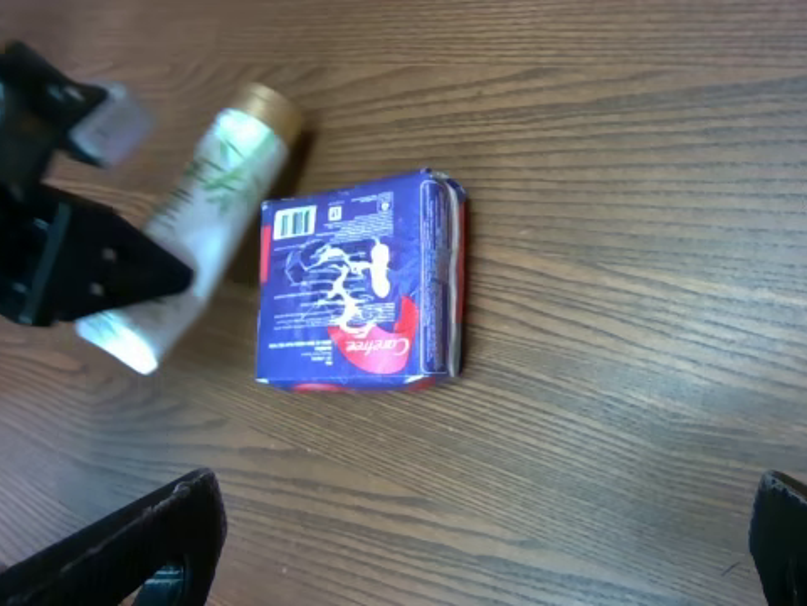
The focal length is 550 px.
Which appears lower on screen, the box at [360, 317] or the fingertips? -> the fingertips
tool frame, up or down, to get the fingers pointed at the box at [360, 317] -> down
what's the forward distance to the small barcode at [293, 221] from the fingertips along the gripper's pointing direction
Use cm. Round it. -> 25
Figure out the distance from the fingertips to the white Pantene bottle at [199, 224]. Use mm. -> 334
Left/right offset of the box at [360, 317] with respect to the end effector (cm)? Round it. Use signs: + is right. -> -7
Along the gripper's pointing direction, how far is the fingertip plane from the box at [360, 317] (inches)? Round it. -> 8
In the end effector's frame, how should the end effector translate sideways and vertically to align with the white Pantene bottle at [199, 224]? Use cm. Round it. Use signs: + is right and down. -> -19, 3
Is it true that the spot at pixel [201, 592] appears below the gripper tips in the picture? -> yes
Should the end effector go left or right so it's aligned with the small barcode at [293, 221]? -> left
